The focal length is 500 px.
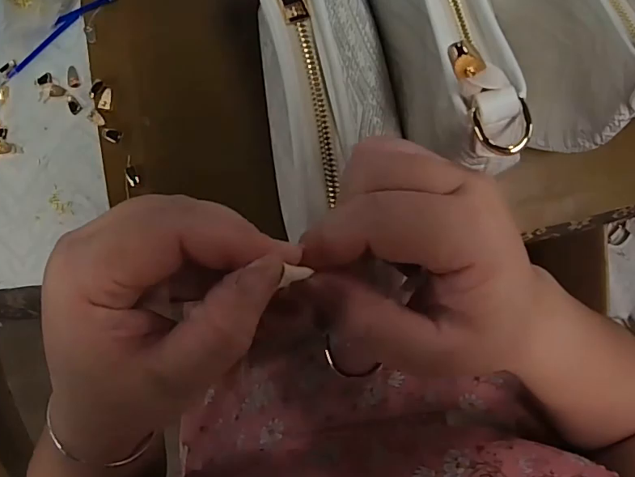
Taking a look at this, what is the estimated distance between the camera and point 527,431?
298mm

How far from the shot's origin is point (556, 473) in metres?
0.204

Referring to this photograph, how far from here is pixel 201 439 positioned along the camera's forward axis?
39.7 centimetres

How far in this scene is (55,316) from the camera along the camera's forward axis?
14.1cm

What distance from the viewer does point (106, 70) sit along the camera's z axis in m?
0.349

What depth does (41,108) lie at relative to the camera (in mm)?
354
